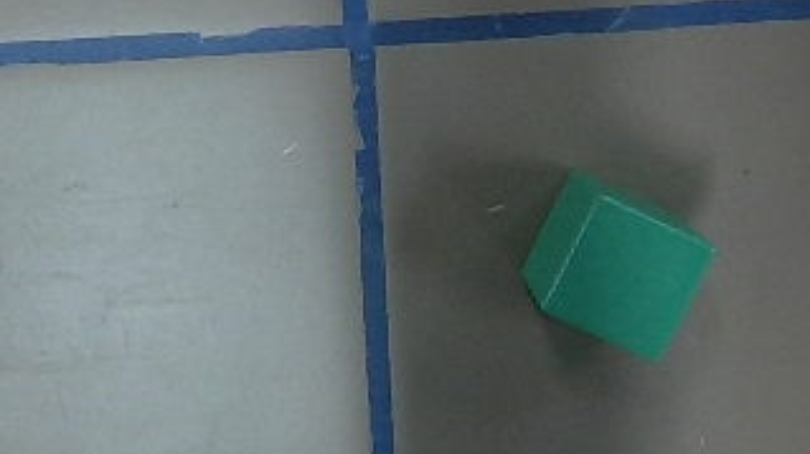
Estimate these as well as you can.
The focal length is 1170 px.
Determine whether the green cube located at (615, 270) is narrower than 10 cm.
Yes.
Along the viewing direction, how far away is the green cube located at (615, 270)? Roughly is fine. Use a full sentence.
The camera is separated from the green cube located at (615, 270) by 43 cm.
